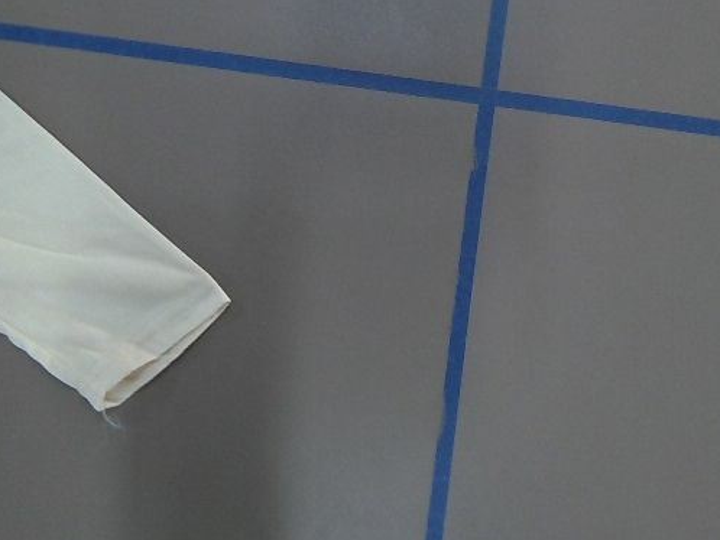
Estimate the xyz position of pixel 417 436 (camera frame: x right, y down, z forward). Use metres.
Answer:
(0.034, 0.099, 0.394)

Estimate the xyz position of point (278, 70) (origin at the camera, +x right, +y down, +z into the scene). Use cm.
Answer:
(-4.9, -12.0, 39.9)

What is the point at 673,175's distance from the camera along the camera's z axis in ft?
1.325

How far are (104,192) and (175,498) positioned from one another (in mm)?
184

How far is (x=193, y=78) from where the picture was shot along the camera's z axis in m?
0.397

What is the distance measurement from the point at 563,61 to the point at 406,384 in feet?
0.712

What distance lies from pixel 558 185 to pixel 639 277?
0.243ft

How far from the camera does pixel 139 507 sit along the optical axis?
38.8cm

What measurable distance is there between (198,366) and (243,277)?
0.058 meters

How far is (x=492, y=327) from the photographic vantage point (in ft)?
1.304

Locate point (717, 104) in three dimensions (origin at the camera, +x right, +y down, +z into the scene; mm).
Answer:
(218, -101, 406)

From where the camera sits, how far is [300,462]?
391 millimetres

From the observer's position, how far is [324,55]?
1.313ft

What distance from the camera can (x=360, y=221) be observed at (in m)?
0.398

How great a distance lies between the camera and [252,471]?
1.281 feet

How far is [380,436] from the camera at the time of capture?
393 millimetres

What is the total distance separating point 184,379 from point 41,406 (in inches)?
3.32

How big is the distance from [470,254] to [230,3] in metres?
0.208
